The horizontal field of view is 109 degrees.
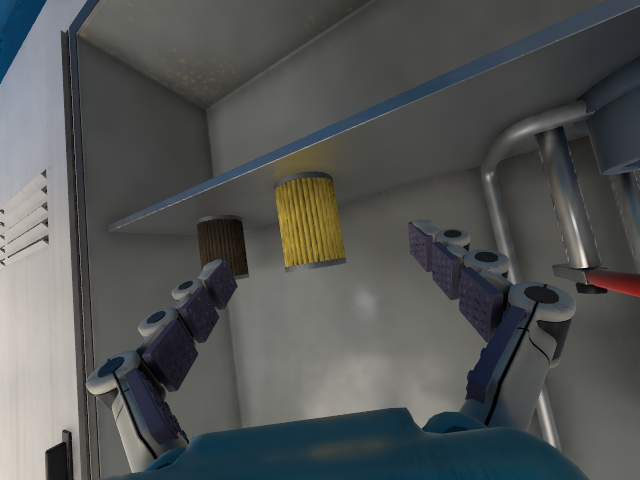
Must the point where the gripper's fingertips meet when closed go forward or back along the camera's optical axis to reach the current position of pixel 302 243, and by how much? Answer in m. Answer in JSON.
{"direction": "forward", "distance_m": 0.084}

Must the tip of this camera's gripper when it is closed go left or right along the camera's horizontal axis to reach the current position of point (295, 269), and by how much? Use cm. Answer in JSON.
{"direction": "left", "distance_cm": 2.4}

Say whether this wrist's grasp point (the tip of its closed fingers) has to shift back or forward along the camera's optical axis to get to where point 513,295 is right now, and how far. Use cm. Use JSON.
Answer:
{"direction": "back", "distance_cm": 7.7}

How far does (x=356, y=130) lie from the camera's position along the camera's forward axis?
0.582ft

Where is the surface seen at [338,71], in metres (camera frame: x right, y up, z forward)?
(0.033, 0.299, 0.410)

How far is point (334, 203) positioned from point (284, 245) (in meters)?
0.072

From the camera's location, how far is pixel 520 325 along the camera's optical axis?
0.064m

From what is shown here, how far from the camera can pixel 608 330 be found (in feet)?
0.837

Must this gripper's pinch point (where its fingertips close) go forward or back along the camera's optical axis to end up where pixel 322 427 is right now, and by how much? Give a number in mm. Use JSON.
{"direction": "back", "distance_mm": 107}

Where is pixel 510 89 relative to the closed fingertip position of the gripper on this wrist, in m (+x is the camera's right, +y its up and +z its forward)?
(0.131, 0.113, 0.008)

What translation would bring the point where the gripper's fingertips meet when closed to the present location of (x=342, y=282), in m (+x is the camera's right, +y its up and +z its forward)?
(0.040, -0.063, 0.248)

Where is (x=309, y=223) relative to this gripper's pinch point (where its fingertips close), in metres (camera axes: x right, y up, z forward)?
(-0.009, 0.027, 0.084)

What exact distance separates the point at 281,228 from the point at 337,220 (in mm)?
62

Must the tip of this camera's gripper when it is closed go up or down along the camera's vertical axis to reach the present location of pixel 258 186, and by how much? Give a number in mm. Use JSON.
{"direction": "up", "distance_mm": 70}

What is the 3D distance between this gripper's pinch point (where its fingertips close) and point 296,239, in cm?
9.0

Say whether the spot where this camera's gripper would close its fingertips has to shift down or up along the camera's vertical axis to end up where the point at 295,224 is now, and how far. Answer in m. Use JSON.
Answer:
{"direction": "up", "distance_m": 0.026}

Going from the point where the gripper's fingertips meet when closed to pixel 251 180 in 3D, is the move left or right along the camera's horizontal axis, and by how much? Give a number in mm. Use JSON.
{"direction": "left", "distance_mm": 70}

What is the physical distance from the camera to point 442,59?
1.100ft

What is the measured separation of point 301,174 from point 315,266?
0.096 metres

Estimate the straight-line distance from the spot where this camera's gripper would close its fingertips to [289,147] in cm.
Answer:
10.6
